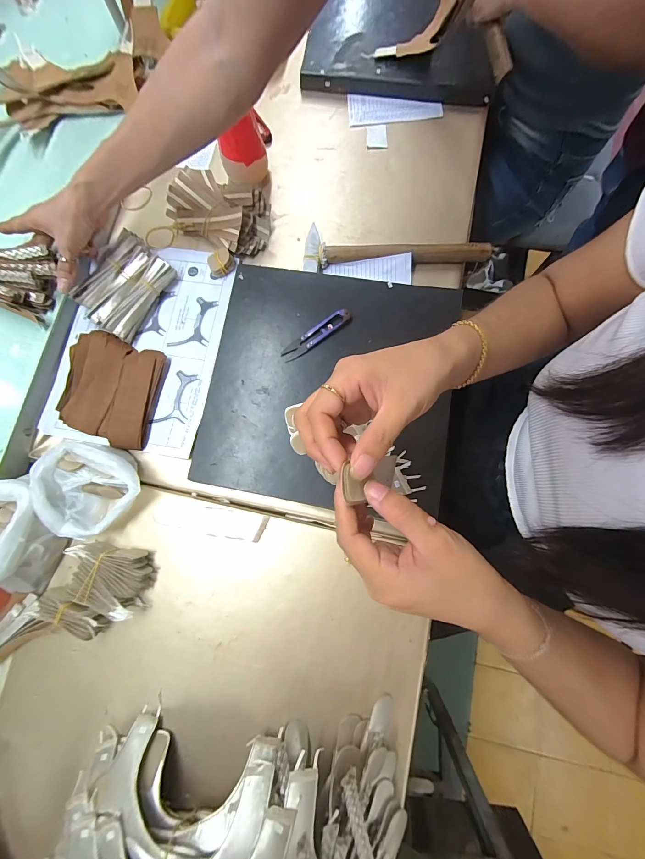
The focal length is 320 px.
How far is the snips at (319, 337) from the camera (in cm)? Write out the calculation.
Opposite edges: (283, 358), (348, 311)
Physical size across the view ~ 10.4 cm
Size in the image = sqrt((348 - 283)**2 + (358 - 311)**2) = 80 px
Depth = focal length * physical size / size in the image = 320 * 10.4 / 80 = 41.6 cm
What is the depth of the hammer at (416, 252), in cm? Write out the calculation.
Opposite edges: (305, 247), (492, 247)
Physical size across the view ~ 26.2 cm
Size in the image = 492 - 305 = 187 px
Depth = focal length * physical size / size in the image = 320 * 26.2 / 187 = 44.8 cm
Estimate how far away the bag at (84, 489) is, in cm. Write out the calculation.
Opposite edges: (28, 489), (140, 489)
Physical size across the view ~ 13.6 cm
Size in the image = 140 - 28 = 112 px
Depth = focal length * physical size / size in the image = 320 * 13.6 / 112 = 38.9 cm
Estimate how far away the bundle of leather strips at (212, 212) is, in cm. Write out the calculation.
Opposite edges: (167, 194), (271, 230)
Physical size across the view ~ 15.9 cm
Size in the image = sqrt((271 - 167)**2 + (230 - 194)**2) = 110 px
Depth = focal length * physical size / size in the image = 320 * 15.9 / 110 = 46.3 cm
